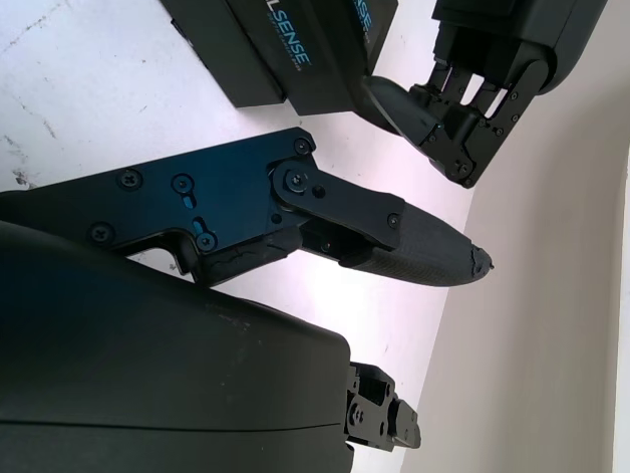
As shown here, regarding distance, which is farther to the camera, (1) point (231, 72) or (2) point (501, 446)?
(2) point (501, 446)

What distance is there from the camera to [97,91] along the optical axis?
0.567 ft

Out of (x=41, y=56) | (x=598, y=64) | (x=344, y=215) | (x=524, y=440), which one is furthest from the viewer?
(x=598, y=64)

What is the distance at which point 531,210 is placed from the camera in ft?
2.92

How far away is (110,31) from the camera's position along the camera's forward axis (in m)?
0.17

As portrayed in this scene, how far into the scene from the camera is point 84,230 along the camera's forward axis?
6.8cm

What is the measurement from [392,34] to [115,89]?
311mm

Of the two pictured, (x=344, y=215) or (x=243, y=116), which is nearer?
(x=344, y=215)

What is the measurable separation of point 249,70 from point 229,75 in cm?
1.5

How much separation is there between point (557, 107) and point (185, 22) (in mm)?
1016

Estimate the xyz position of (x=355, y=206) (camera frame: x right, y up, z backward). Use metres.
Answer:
(0.009, 0.007, -0.092)

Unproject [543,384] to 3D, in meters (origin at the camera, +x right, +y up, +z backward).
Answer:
(0.411, -0.266, -0.694)

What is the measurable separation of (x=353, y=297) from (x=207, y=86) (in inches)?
10.30

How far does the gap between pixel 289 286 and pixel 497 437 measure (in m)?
0.59

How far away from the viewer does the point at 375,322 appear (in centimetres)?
47.1

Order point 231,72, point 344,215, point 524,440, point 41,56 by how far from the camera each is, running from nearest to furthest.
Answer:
point 344,215 → point 41,56 → point 231,72 → point 524,440

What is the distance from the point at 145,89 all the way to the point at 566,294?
2.753 feet

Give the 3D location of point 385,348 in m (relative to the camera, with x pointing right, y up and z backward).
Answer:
(0.092, -0.147, -0.513)

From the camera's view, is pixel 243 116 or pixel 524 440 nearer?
pixel 243 116

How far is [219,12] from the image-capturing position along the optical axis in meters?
0.18

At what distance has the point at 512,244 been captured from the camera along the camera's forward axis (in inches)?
33.60

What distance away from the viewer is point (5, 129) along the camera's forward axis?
0.15 m

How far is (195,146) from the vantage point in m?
0.22
